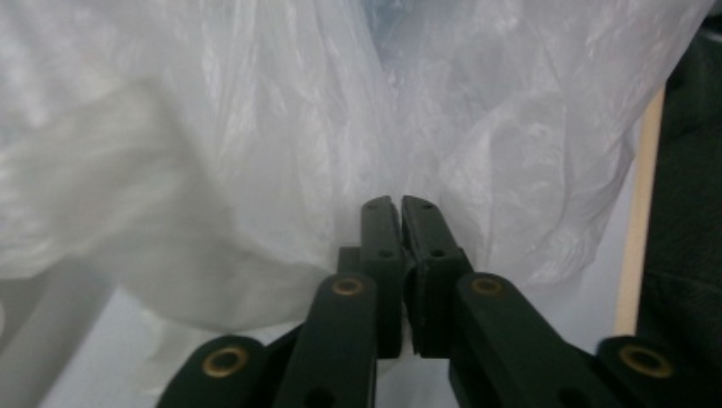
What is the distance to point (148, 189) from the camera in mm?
146

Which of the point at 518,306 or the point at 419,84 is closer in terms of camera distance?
the point at 518,306

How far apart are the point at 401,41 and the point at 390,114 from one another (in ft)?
0.12

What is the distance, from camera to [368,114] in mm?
136

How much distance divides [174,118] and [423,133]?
0.344ft

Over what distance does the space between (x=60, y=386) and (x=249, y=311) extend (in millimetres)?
68

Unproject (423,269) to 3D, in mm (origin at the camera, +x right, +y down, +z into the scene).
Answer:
(13, 14, 76)

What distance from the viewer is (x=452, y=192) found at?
122mm

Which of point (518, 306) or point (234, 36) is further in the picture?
point (234, 36)

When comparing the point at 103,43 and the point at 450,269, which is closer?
the point at 450,269

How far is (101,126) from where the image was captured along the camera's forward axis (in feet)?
0.49

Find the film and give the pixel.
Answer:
(256, 170)

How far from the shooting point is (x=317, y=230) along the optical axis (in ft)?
0.44

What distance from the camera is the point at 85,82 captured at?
0.15m

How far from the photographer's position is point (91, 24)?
15.0 cm

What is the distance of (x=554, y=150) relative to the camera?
0.409ft

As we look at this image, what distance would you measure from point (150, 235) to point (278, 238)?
4.9 cm

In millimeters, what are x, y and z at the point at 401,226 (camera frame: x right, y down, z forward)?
(11, 6, 96)
